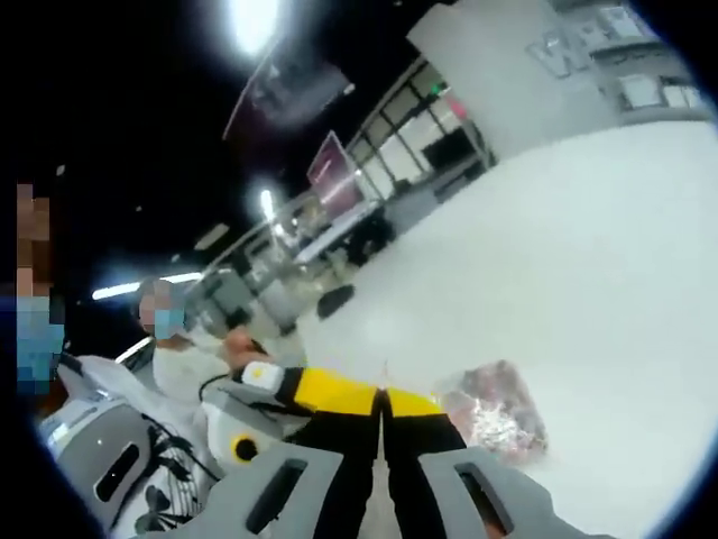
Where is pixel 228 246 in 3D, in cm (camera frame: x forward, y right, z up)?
(397.1, -285.1, 63.0)

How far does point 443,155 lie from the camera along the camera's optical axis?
2.78m

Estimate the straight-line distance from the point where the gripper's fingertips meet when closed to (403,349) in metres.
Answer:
0.13

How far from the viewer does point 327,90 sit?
478 millimetres

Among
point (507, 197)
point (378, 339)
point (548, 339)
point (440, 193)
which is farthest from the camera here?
point (440, 193)

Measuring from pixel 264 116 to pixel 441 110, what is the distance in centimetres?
340.3

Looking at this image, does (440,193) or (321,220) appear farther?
(321,220)

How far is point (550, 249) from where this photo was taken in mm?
229

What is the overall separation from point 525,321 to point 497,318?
31 mm

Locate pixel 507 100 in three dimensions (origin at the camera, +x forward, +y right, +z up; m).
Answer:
(1.684, 1.393, 1.876)

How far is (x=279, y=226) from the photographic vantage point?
444.2 centimetres

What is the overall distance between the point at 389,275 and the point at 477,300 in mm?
264

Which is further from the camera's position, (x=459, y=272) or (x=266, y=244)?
(x=266, y=244)

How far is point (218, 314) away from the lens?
3.81 meters

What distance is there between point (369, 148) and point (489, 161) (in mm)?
2947

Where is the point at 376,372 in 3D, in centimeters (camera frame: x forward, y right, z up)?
(24.7, 0.1, -10.2)

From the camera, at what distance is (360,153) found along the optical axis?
471.9cm

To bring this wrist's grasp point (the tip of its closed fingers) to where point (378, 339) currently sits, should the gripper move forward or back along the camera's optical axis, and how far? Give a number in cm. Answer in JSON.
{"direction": "forward", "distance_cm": 17.7}

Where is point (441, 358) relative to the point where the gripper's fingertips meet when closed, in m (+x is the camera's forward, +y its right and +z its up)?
(0.081, 0.051, -0.019)

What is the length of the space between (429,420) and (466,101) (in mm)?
2962

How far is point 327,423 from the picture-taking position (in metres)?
0.07

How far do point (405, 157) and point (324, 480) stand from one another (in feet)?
15.42

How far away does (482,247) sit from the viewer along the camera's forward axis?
1.139 feet

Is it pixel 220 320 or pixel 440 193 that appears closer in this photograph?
pixel 440 193

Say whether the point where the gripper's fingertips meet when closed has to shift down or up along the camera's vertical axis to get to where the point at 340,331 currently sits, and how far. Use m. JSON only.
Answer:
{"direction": "down", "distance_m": 0.035}

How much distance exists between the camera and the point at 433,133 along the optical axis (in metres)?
3.33

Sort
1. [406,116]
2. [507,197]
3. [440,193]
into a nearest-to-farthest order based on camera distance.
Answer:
[507,197], [440,193], [406,116]
